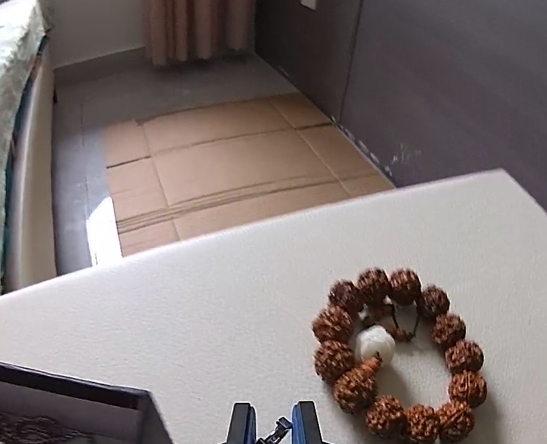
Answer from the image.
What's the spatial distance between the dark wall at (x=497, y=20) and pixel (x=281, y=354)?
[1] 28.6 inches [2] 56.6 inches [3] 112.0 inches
[1] 28.6 inches
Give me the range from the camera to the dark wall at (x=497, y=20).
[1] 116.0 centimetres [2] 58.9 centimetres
[2] 58.9 centimetres
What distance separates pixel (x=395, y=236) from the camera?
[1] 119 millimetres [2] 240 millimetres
[2] 240 millimetres
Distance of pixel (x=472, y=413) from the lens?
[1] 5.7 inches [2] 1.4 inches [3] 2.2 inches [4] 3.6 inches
[1] 5.7 inches
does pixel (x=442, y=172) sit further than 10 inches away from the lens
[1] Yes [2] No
[1] Yes
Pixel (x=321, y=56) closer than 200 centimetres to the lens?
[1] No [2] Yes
[2] Yes
